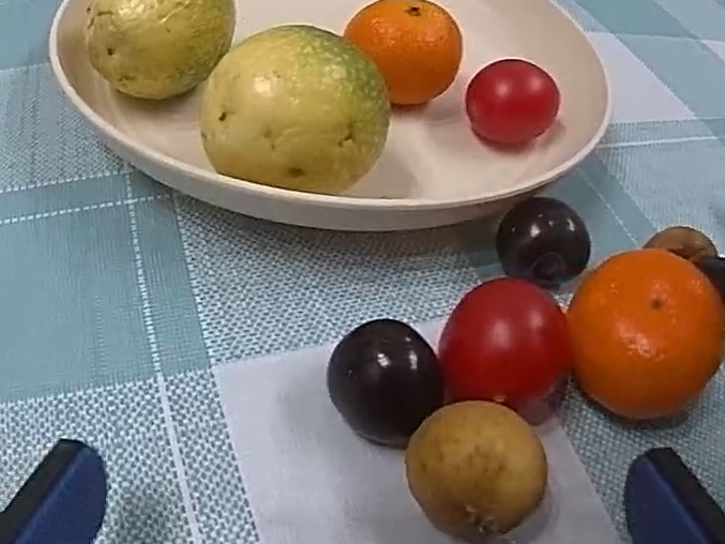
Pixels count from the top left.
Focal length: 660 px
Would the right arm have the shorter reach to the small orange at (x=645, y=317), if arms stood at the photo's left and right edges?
Yes.

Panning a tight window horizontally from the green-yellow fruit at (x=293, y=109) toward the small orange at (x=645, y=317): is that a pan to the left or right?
Right.

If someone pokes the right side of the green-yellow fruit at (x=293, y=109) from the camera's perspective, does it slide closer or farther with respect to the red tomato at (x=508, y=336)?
Farther.

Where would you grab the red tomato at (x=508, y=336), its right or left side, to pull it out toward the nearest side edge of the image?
Right.

